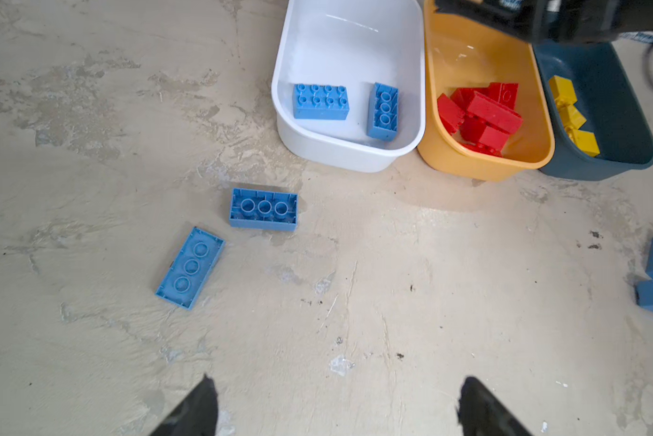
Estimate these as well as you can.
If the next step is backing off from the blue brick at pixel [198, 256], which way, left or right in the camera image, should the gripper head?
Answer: right
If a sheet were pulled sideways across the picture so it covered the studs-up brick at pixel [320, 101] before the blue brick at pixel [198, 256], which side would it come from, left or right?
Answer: right
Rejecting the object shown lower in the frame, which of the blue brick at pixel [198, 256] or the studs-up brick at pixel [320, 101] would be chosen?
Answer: the studs-up brick
